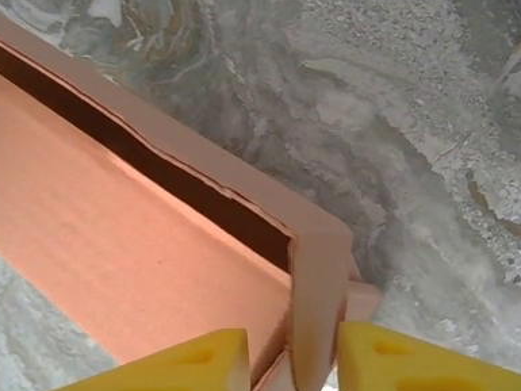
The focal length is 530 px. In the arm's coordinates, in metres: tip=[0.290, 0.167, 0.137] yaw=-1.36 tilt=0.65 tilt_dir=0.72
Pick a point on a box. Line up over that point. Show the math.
Box: pixel (160, 242)
Spot straight below the gripper: (398, 271)
Error right in the picture ~ -0.040 m
Error up in the picture ~ 0.018 m
Picture right, in the arm's axes = (cos(yaw), sin(yaw)) = (cos(-1.36), sin(-1.36)) = (0.209, -0.978)
Picture up, in the arm's axes = (-sin(yaw), cos(yaw)) = (0.978, 0.209)
Move = error right * picture right + error up * picture up = -0.040 * (0.209, -0.978) + 0.018 * (0.978, 0.209) = (0.009, 0.043) m
Target = tip + move = (0.290, 0.167) + (0.009, 0.043) = (0.299, 0.210) m
Distance to move = sqrt(0.009**2 + 0.043**2) = 0.044 m
Lined up already (within 0.02 m)? 0.044 >= 0.02, so no
